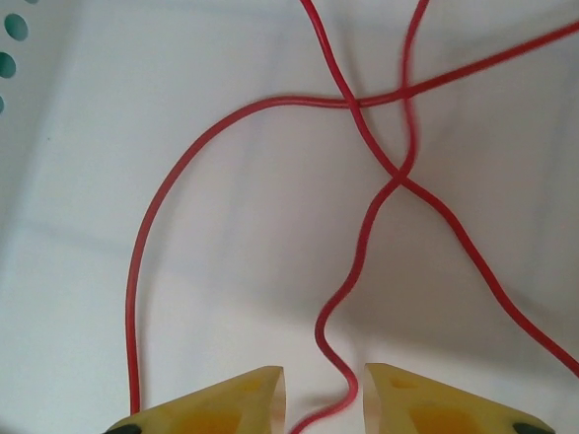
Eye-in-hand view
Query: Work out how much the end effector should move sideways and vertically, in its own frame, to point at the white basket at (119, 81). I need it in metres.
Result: 0.079m to the left, 0.061m up.
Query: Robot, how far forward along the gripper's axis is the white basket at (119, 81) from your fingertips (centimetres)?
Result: 9.6cm.
